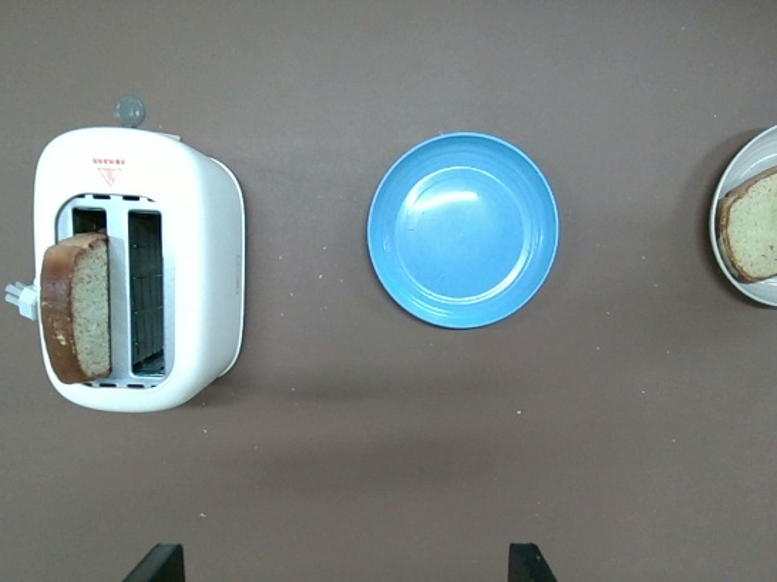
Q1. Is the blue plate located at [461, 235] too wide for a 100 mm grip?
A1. Yes

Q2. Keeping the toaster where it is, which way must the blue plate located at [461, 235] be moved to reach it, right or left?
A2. Left

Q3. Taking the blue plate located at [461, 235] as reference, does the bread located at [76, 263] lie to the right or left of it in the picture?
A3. Left

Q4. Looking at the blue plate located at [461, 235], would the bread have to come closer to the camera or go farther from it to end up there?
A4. Farther

